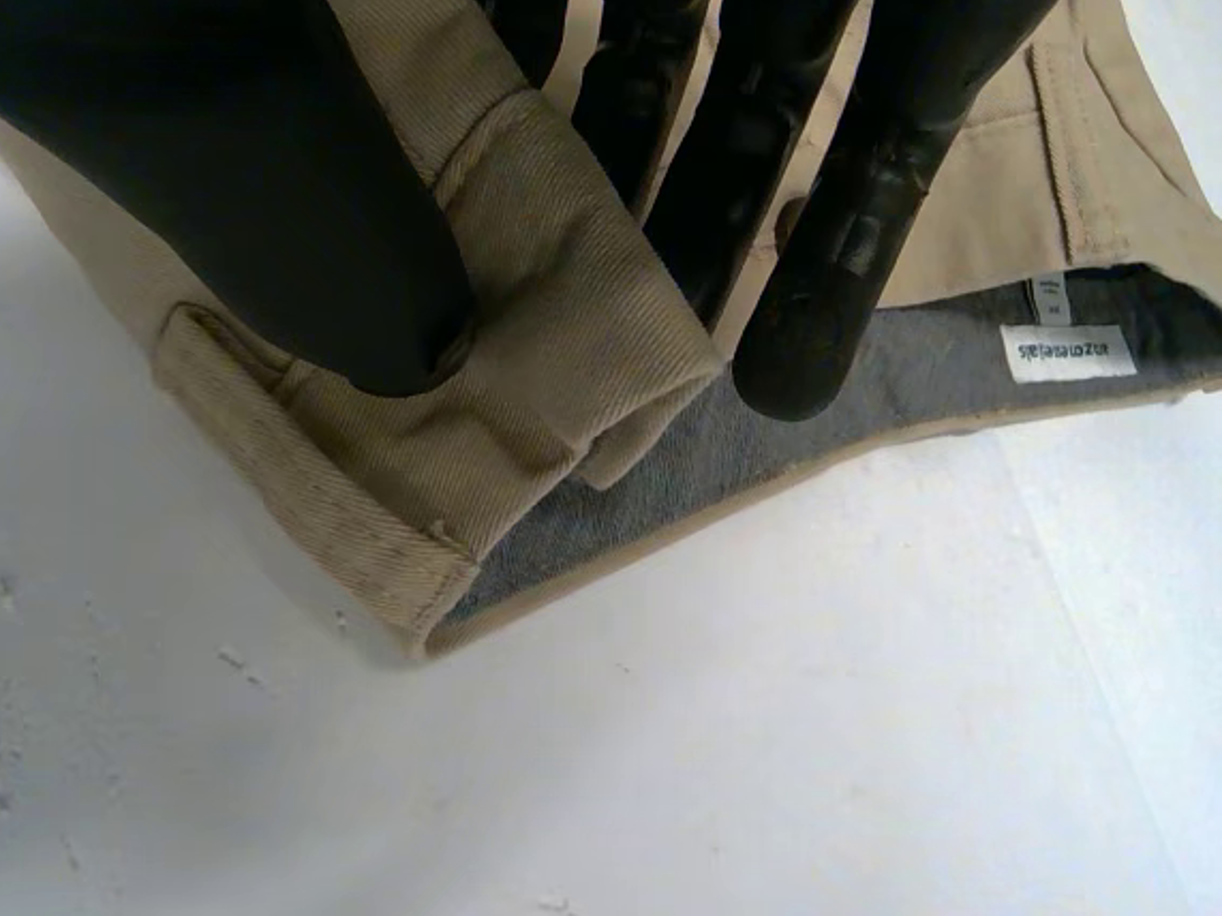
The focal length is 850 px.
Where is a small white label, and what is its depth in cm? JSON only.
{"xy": [1043, 354], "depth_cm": 24.6}
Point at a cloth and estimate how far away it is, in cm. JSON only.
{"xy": [439, 499], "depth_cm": 11.9}
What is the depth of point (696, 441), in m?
0.172
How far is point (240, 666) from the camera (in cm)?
12.1
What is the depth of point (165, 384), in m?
0.124
